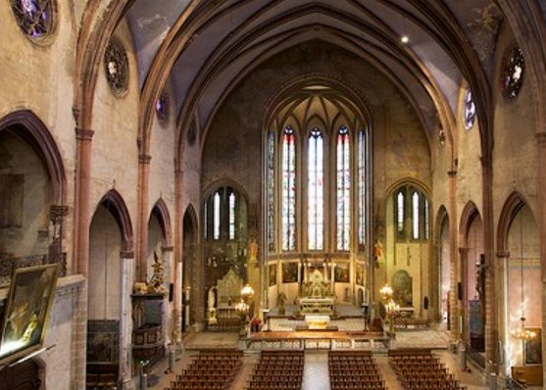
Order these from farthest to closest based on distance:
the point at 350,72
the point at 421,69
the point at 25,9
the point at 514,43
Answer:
the point at 350,72 → the point at 421,69 → the point at 514,43 → the point at 25,9

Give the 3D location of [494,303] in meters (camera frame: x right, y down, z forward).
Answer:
(9.98, 4.89, 25.36)

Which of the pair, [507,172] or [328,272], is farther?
[328,272]

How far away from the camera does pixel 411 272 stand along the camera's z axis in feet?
132

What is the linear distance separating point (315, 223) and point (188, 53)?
850 inches

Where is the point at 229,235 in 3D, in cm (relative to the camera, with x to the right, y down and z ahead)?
(-313, 295, 4028)

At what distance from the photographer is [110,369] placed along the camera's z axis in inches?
887

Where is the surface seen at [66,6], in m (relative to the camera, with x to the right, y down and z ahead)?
(-6.59, -6.01, 17.77)

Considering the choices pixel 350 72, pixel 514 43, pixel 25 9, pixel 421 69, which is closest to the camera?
pixel 25 9

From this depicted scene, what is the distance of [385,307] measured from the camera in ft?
117

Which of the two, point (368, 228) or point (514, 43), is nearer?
point (514, 43)

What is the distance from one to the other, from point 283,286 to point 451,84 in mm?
21815

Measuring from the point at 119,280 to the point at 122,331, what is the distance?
215 centimetres

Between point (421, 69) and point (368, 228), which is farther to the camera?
point (368, 228)

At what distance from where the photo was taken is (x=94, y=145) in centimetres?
1963

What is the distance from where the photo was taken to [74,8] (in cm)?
1827

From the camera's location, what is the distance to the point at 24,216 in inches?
683

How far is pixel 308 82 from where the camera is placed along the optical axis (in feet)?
131

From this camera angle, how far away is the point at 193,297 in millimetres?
38864

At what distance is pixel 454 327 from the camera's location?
32.7 meters

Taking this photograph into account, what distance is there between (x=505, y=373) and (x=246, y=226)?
20.6m

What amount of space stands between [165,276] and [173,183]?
5331 mm

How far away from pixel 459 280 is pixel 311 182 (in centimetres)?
1827
